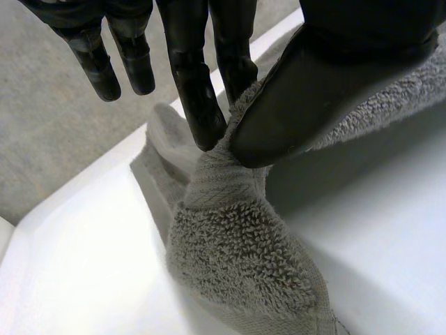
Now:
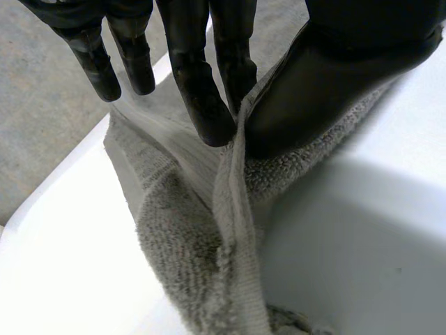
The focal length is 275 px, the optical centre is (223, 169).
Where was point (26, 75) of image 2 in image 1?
[66, 89]
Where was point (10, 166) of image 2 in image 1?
[33, 169]
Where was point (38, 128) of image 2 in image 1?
[66, 138]
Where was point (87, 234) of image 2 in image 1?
[107, 252]
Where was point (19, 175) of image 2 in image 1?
[39, 179]
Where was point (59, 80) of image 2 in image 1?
[94, 97]
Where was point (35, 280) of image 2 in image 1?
[49, 288]
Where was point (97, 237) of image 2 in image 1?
[117, 257]
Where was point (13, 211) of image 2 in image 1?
[26, 213]
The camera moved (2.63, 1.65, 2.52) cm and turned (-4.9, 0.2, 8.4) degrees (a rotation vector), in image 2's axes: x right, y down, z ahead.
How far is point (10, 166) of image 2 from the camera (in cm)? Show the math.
Match in image 1: (33, 169)
Lens distortion: small
Without the rotation = (33, 169) rotated by (4.9, -0.2, -8.4) degrees = (32, 173)
Parallax in x = 32 − 10 = 22 px
Pixels from centre = 32 − 223 = -191 px
Depth = (focal length × move right − pixels from centre × move ahead) ÷ parallax = (275 × 2.63 − (-191) × 2.52) ÷ 22 = (723.25 − (-481.32)) ÷ 22 = 1204.57 ÷ 22 = 54.8 cm
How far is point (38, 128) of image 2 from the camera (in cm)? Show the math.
Match in image 1: (66, 138)
Lens distortion: small
Without the rotation = (66, 138) rotated by (4.9, -0.2, -8.4) degrees = (59, 138)
Parallax in x = 59 − 38 = 21 px
Pixels from centre = 59 − 223 = -164 px
Depth = (focal length × move right − pixels from centre × move ahead) ÷ parallax = (275 × 2.63 − (-164) × 2.52) ÷ 21 = (723.25 − (-413.28)) ÷ 21 = 1136.53 ÷ 21 = 54.1 cm
